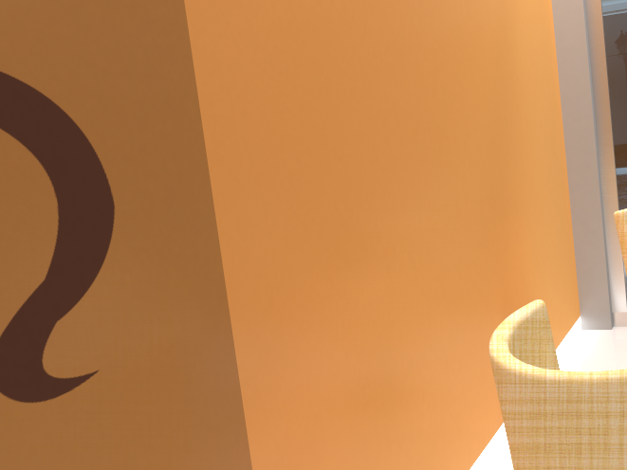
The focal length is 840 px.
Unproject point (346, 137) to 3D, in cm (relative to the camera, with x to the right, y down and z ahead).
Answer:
(10, -30, 258)

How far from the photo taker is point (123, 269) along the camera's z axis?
1.68m

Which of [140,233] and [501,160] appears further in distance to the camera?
[501,160]

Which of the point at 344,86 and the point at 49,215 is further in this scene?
the point at 344,86

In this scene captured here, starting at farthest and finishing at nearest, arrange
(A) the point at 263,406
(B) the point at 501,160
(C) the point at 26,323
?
(B) the point at 501,160
(A) the point at 263,406
(C) the point at 26,323

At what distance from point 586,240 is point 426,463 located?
9.76ft

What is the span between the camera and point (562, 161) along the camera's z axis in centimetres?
535

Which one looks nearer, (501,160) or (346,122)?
(346,122)

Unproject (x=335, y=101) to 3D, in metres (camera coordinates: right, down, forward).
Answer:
(0.07, -0.40, 2.53)

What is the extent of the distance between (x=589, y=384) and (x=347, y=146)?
1209 mm

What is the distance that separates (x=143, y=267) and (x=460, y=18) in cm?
238

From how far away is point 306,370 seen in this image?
90.0 inches

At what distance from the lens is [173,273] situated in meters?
1.81

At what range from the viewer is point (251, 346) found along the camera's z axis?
2.06 meters

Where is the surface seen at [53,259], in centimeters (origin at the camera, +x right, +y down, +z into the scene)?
(-46, 4, 153)

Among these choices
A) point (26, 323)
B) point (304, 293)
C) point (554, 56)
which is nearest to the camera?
point (26, 323)

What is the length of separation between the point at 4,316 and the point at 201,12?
872 mm

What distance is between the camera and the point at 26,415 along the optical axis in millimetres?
1453

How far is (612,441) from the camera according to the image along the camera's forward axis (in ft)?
5.29

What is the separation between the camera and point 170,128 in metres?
1.83

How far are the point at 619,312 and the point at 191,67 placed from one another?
14.5ft

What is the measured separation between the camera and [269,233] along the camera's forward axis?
7.09ft

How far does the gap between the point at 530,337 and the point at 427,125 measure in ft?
4.10
